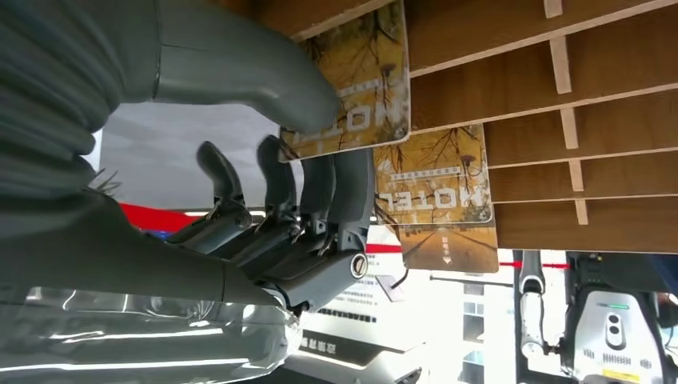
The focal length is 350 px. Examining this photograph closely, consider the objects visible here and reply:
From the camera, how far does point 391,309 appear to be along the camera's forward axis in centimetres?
455.7

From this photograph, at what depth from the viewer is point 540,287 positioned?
1.526 metres

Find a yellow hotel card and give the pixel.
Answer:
[360, 96]
